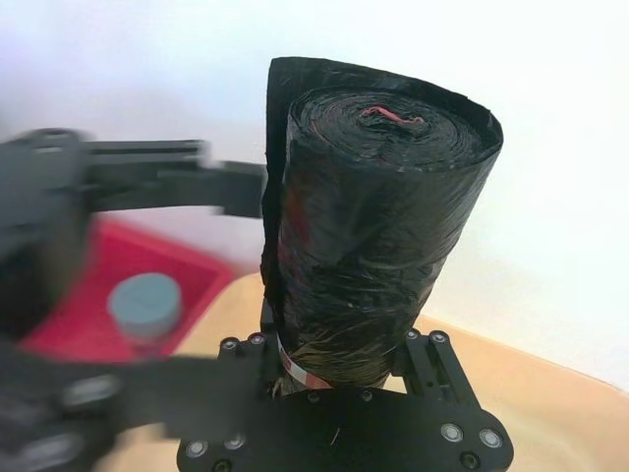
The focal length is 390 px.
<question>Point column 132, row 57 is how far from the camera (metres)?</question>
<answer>It's about 0.279 m away.</answer>
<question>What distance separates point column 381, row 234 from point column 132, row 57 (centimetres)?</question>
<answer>They're about 27.9 cm apart.</answer>
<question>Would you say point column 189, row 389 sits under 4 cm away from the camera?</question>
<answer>no</answer>
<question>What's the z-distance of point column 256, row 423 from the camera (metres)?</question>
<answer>Somewhere near 0.102 m.</answer>
